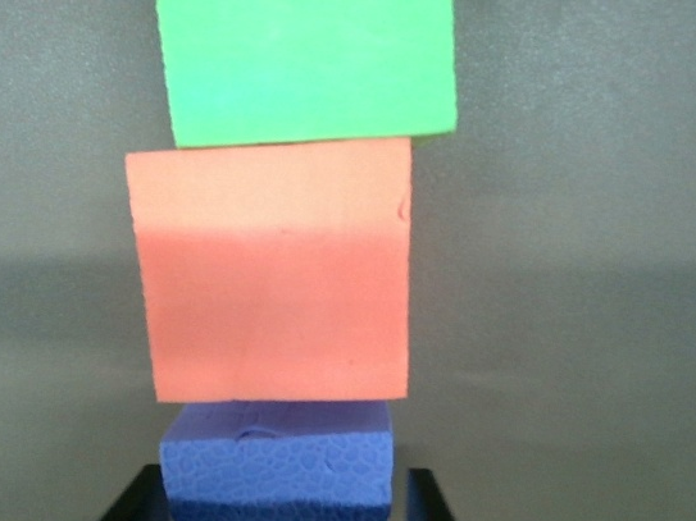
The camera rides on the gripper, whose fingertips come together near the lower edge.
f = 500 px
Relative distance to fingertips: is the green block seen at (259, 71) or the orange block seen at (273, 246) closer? orange block
